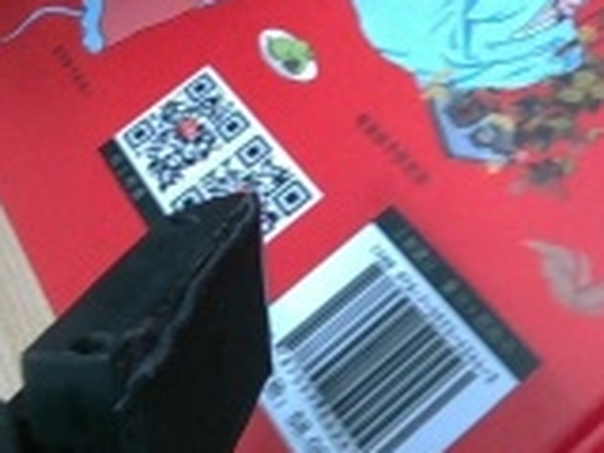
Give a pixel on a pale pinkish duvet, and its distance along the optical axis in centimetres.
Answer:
This photo doesn't show any pale pinkish duvet.
